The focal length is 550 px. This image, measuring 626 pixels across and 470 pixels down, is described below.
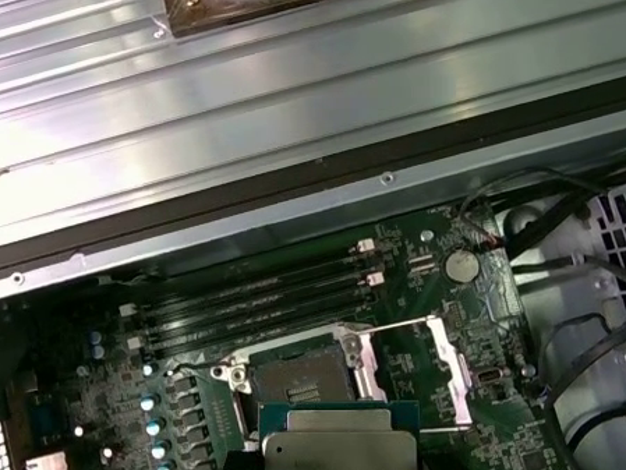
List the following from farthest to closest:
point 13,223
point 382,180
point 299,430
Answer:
point 13,223 → point 382,180 → point 299,430

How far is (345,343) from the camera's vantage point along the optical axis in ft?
1.083

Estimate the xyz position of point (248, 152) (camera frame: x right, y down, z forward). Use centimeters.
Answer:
(-4.4, -5.6, 37.4)

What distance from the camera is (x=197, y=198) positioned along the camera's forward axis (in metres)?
0.196

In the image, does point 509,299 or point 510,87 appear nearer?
point 509,299

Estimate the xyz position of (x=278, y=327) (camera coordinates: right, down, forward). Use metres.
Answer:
(-0.021, 0.056, 0.337)

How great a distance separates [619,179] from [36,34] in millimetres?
398

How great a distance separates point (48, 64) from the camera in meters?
0.386

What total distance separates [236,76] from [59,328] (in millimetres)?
204

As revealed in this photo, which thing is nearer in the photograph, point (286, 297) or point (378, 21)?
point (286, 297)

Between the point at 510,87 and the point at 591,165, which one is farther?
the point at 510,87

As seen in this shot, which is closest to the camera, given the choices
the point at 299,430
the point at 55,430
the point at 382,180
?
the point at 299,430

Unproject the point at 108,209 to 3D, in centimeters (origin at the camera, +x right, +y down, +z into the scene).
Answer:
(-13.9, -1.7, 36.9)

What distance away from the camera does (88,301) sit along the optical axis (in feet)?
1.118

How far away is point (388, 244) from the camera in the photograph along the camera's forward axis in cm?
34.4

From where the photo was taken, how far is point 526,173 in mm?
322

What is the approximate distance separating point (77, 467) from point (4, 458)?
42 mm

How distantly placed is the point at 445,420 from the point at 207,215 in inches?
8.42

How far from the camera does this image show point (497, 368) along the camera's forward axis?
0.329 metres

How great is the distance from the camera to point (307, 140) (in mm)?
373

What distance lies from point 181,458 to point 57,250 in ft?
0.609

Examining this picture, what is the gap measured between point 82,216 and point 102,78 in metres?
0.099

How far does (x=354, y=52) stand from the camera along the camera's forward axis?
0.383 meters
